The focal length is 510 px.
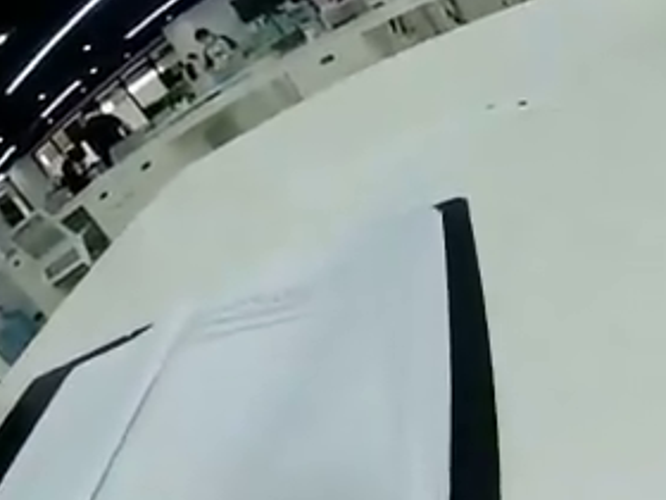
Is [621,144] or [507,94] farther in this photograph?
[507,94]

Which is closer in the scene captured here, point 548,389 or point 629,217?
point 548,389

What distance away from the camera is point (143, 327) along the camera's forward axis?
41.7cm

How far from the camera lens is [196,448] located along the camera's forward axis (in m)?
0.215

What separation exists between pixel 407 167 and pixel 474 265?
173 mm

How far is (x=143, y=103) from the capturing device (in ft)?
17.202

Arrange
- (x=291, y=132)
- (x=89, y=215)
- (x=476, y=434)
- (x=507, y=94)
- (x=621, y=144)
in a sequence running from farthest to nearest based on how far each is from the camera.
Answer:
(x=89, y=215) > (x=291, y=132) > (x=507, y=94) > (x=621, y=144) > (x=476, y=434)

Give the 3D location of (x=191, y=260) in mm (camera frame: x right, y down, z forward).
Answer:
(-144, 9, 502)

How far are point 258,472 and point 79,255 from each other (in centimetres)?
308.8

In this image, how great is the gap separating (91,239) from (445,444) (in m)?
3.208

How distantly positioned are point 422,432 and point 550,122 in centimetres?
27.0

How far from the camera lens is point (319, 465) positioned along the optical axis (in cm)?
17.0

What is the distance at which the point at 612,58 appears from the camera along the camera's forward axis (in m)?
0.393

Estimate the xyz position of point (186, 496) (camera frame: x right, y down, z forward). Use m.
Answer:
(-0.061, 0.104, 0.189)

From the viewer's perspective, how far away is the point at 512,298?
20.9 cm

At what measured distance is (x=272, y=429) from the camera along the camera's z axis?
0.201 m

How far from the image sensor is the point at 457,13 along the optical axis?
13.789ft

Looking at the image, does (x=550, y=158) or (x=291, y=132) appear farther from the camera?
(x=291, y=132)

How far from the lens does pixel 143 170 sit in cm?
253.4

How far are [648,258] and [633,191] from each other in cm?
5.7

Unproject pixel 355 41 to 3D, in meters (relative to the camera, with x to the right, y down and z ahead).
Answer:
(0.126, -0.953, 2.162)

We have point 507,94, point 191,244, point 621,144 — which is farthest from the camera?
point 191,244

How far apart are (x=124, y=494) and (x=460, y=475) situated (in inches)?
6.49
